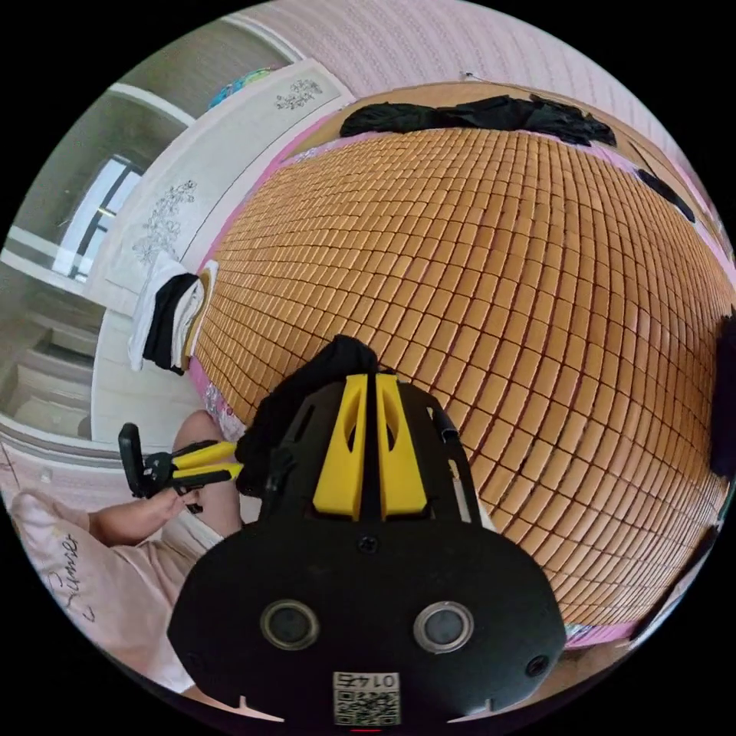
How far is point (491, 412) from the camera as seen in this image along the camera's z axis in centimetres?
20.8

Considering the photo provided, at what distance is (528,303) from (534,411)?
0.128 m

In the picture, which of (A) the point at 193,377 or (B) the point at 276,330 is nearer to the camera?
(B) the point at 276,330

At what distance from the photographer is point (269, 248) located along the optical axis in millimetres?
480

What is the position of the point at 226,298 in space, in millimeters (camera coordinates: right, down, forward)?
(-421, -232, 529)

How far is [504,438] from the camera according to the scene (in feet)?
0.643

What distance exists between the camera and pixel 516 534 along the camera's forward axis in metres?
0.163

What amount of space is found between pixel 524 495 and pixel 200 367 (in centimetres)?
79.5

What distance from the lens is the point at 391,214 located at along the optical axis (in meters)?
0.321

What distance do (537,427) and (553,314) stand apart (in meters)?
0.135

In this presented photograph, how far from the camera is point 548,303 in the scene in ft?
0.643

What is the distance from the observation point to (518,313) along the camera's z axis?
21.3 cm

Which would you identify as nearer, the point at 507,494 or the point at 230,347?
the point at 507,494

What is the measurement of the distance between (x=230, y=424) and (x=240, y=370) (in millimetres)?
120

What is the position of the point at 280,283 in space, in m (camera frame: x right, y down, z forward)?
(-0.190, -0.202, 0.414)

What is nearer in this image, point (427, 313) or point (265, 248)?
point (427, 313)

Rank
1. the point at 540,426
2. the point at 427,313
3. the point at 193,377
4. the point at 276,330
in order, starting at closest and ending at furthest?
the point at 540,426 → the point at 427,313 → the point at 276,330 → the point at 193,377

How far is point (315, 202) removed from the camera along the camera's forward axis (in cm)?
43.9

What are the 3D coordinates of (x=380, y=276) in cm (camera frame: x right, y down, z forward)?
(1.9, -15.3, 30.4)

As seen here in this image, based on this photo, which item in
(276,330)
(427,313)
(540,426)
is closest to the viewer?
(540,426)

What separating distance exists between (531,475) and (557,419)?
0.215ft

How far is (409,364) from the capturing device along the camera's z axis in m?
0.261

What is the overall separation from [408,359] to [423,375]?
2.8 centimetres
